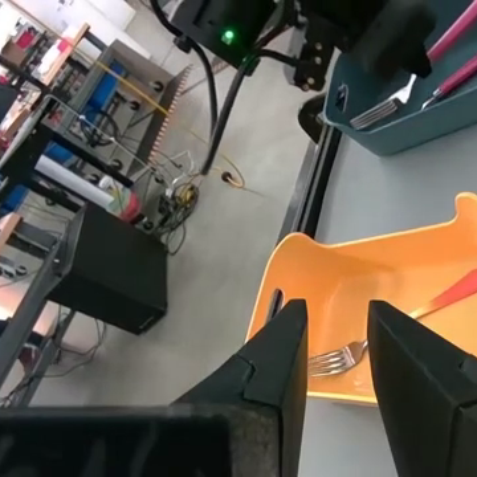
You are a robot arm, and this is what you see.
Question: On which side of the orange-handled fork at x=459, y=289 do the gripper's jaws appear in the photo, left or right?
Answer: left

Question: Suppose the gripper slides to the right. Is it moving away from the rounded orange plastic bin at x=475, y=239?
Answer: no

Question: Is advancing the gripper 9 centimetres enough to take its fingertips past the rounded orange plastic bin at x=475, y=239?
Answer: no

